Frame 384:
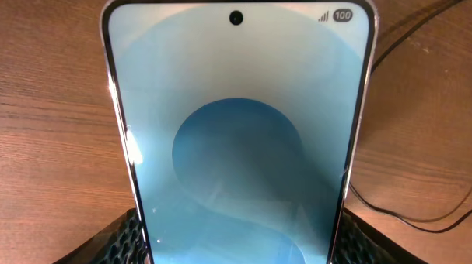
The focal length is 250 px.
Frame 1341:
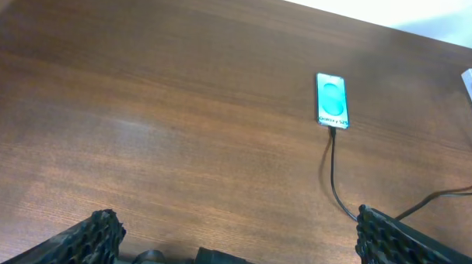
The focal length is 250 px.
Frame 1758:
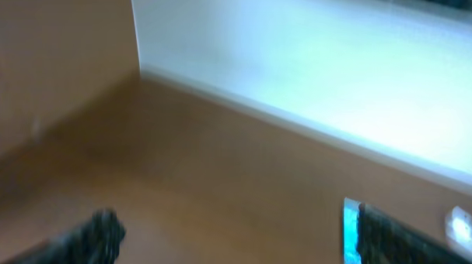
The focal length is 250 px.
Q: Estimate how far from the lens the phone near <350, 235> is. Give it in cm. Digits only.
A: 52.8
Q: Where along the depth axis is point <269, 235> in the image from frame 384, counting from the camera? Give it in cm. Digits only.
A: 8.9
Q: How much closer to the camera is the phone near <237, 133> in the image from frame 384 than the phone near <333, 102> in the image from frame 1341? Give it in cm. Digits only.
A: 49.2
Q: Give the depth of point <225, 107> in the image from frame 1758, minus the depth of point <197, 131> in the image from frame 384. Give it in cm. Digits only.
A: 72.8
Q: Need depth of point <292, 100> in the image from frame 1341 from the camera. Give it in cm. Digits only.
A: 55.9
